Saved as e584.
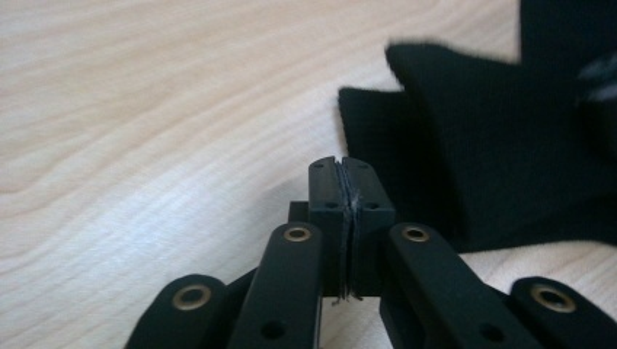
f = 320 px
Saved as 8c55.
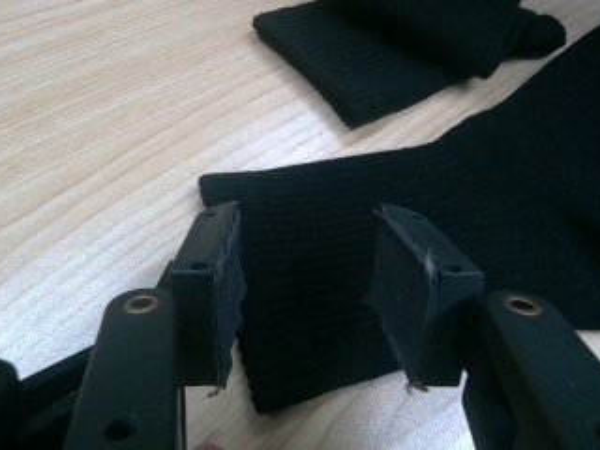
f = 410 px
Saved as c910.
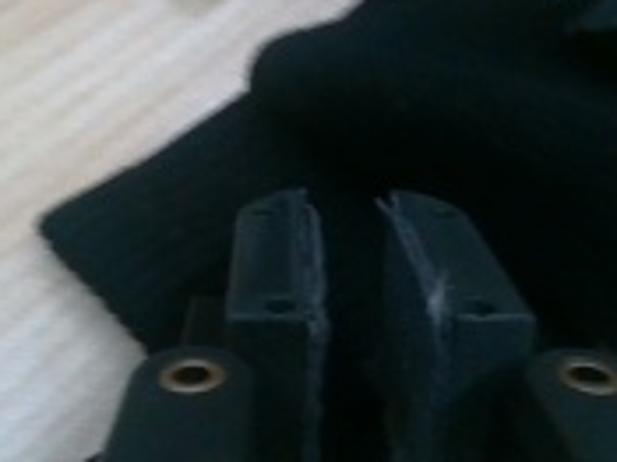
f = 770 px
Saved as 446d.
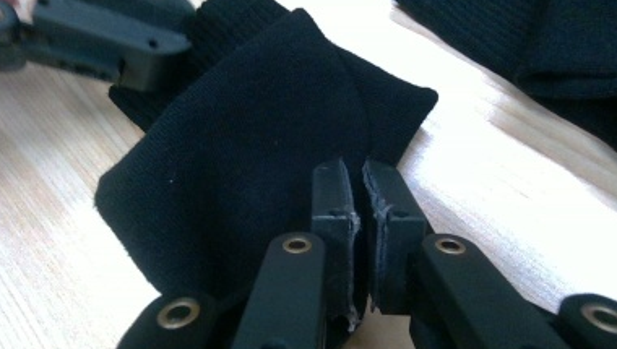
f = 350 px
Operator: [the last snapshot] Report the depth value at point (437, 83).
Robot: 12.5 cm
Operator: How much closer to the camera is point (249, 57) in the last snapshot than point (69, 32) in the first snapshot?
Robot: 4.6 cm
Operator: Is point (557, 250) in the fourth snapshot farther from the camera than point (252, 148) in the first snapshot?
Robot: No
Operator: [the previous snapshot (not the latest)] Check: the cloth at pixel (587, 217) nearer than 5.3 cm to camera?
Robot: No
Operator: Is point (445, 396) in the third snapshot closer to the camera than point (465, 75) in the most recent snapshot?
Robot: Yes
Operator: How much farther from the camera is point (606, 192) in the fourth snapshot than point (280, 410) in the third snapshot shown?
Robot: 2.7 cm
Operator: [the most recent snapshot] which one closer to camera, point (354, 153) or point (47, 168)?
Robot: Point (354, 153)
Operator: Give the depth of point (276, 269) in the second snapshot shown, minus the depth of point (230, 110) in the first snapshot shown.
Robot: -2.5 cm
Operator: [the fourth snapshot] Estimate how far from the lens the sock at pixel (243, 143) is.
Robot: 10.8 cm
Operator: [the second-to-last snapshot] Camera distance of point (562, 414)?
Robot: 6.7 cm
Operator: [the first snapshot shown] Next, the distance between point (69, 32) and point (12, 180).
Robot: 7.9 cm
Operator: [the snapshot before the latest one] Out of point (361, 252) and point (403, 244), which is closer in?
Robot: Point (403, 244)
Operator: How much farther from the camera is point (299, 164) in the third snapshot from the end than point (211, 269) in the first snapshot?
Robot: 4.0 cm
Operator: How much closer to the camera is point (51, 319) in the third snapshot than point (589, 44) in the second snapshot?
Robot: 8.6 cm
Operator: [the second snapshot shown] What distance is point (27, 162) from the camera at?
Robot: 13.8 cm
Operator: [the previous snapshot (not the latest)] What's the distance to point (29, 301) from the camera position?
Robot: 12.5 cm
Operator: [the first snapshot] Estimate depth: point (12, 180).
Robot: 12.0 cm
